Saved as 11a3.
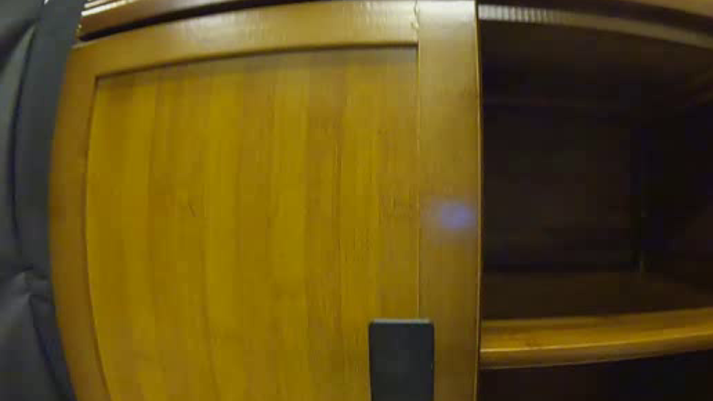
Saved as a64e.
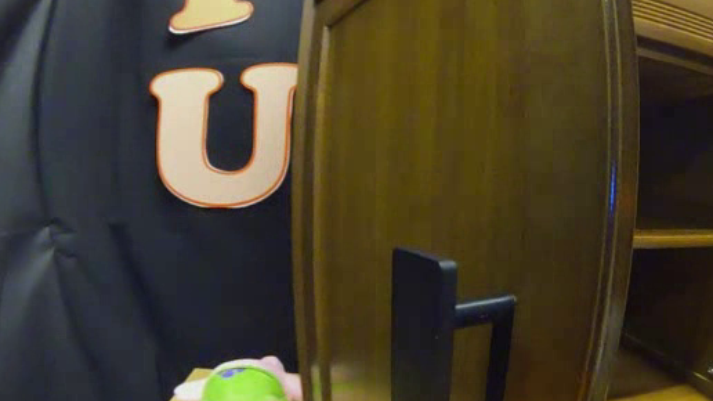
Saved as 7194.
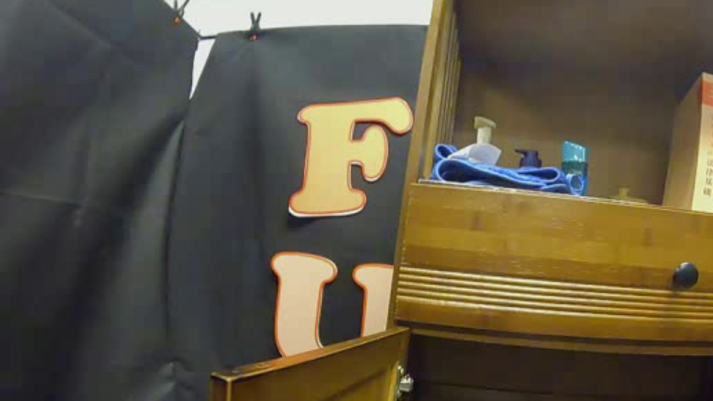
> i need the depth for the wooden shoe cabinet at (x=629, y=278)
0.356 m from the camera.
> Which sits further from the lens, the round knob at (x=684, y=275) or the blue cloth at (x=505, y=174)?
The farther one is the blue cloth.
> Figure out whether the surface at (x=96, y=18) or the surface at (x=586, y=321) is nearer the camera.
The surface at (x=586, y=321) is closer to the camera.
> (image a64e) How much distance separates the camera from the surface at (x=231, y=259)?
Approximately 0.933 m.
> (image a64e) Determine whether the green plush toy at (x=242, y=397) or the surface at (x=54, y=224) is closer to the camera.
That would be the green plush toy at (x=242, y=397).
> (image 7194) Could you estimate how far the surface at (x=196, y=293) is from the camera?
About 1.054 m.
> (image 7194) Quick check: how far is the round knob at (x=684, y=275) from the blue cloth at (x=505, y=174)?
They're about 0.250 m apart.
